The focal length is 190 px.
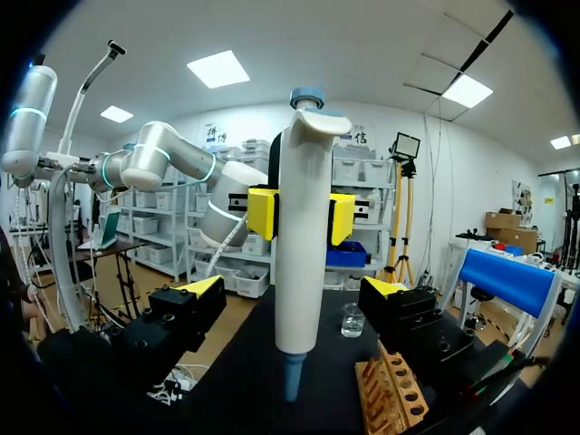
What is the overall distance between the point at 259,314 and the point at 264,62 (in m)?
2.233

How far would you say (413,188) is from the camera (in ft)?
7.254

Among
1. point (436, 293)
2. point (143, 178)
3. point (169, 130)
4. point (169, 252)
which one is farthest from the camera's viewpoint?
point (169, 252)

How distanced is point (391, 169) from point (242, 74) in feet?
6.473

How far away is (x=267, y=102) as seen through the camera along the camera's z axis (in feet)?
8.176

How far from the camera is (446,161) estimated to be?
212.9 centimetres

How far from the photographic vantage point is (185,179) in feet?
7.374

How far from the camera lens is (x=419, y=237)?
2205 mm

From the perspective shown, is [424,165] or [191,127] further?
[191,127]

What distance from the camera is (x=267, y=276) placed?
2.045m

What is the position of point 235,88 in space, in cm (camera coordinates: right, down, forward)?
(-79.1, -165.8, 209.8)

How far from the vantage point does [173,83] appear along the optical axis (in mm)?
1731

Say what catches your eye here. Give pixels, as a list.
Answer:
- rack (392, 392)
- glass beaker (351, 318)
- pipette (304, 245)

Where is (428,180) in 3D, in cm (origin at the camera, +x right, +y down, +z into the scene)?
(187.6, -43.2, 217.4)

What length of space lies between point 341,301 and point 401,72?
227.9cm

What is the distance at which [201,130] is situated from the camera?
8.677ft

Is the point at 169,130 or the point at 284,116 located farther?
the point at 284,116

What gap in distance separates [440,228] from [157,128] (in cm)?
309.3
